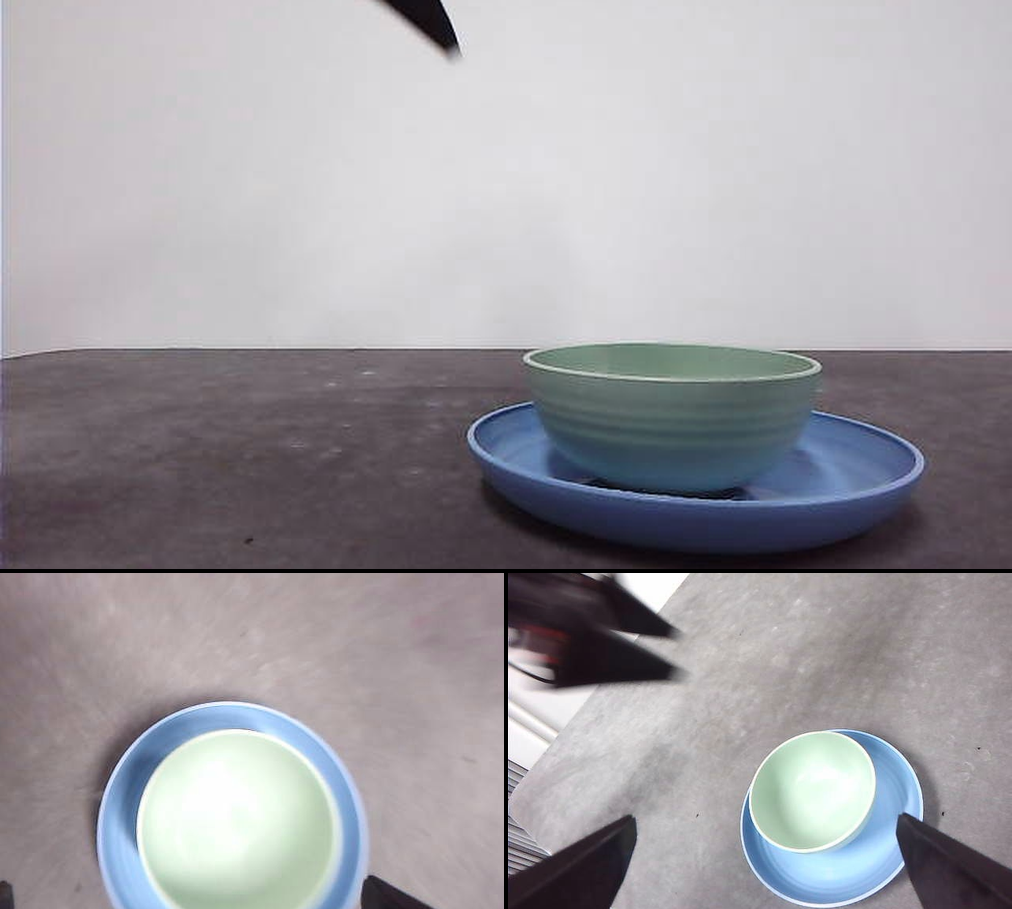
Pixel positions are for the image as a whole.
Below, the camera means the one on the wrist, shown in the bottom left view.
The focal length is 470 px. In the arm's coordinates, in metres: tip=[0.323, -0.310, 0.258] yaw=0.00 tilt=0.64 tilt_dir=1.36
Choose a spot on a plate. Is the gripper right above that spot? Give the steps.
Plate: pixel (121, 842)
Where the gripper would land: (144, 900)
Gap right in the picture ≈ -0.018 m
Gap up in the picture ≈ 0.042 m
Picture right, in the arm's axes = (cos(yaw), sin(yaw)) = (cos(0.00), sin(0.00)) = (1.000, 0.000)
Picture up, in the arm's axes = (-sin(yaw), cos(yaw)) = (0.000, 1.000)
Move = gap right × picture right + gap up × picture up = -0.018 × (1.000, 0.000) + 0.042 × (0.000, 1.000) = (-0.018, 0.042) m
New position = tip + move = (0.323, -0.310) + (-0.018, 0.042) = (0.305, -0.268) m
Length of the move = √((-0.018)² + 0.042²) = 0.046 m
Lined up (within 0.02 m)? 0.046 ≥ 0.02, so no
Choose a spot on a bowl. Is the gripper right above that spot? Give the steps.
Bowl: pixel (236, 830)
Where the gripper would land: (144, 900)
Gap right in the picture ≈ 0.069 m
Gap up in the picture ≈ 0.053 m
Picture right, in the arm's axes = (cos(yaw), sin(yaw)) = (cos(0.00), sin(0.00)) = (1.000, 0.000)
Picture up, in the arm's axes = (-sin(yaw), cos(yaw)) = (0.000, 1.000)
Move = gap right × picture right + gap up × picture up = 0.069 × (1.000, 0.000) + 0.053 × (0.000, 1.000) = (0.069, 0.053) m
New position = tip + move = (0.323, -0.310) + (0.069, 0.053) = (0.392, -0.257) m
Length of the move = √(0.069² + 0.053²) = 0.087 m
Lined up (within 0.02 m)? 0.087 ≥ 0.02, so no
